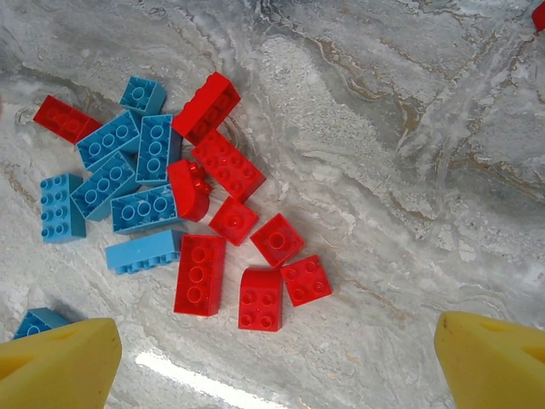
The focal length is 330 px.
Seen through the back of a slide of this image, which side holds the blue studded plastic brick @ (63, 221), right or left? right
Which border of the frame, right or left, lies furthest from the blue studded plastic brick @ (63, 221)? right
